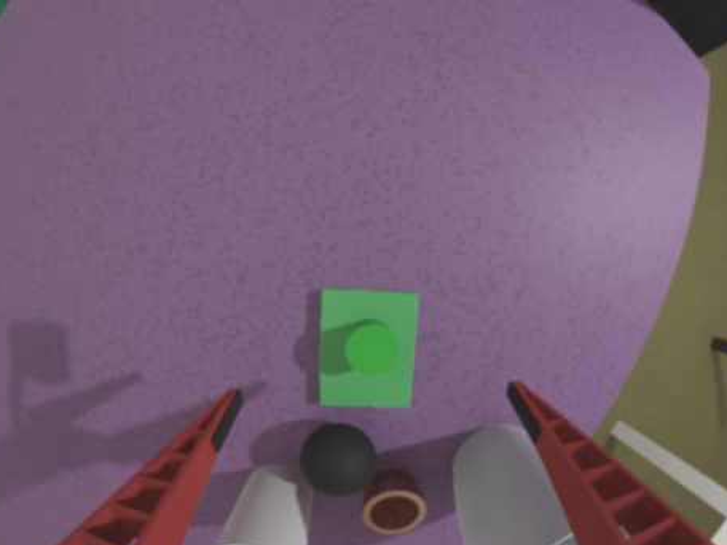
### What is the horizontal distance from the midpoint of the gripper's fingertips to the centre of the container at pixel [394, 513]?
10.8 cm.

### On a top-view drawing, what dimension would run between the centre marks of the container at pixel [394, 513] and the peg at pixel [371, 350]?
10.7 cm.

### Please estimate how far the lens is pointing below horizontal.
88 deg.

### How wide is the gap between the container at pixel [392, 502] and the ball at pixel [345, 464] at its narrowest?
1.1 cm.

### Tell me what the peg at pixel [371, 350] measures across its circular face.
2.5 cm.

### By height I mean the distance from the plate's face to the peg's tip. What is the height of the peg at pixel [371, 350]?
1.8 cm.

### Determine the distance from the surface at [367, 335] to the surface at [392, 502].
12.7 cm.

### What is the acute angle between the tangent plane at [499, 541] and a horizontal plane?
89 deg.

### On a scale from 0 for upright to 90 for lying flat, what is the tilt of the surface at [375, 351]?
90 deg.

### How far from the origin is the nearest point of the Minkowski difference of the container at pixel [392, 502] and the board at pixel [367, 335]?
4.8 cm.

